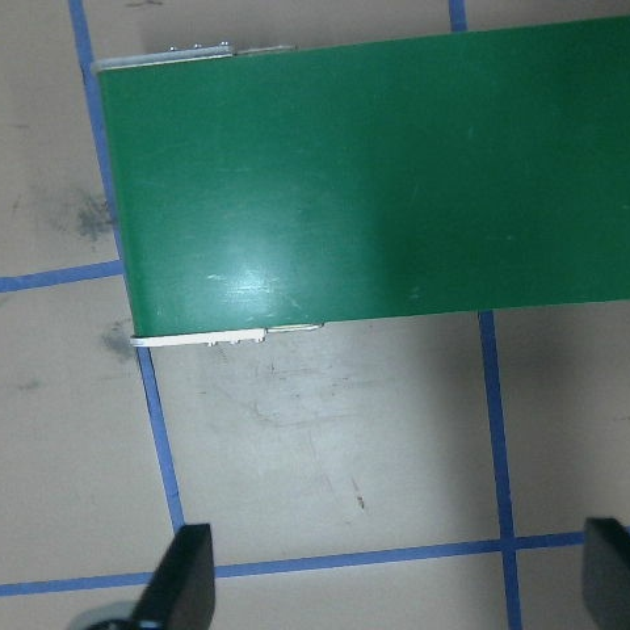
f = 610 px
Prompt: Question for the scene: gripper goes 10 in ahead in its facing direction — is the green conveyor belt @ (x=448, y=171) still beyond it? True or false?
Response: False.

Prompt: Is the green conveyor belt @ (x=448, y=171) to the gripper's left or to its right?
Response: The green conveyor belt @ (x=448, y=171)? right.

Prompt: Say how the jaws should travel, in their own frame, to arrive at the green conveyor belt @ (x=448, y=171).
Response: It's 1.7 in right, 4.7 in up and 7.5 in forward.

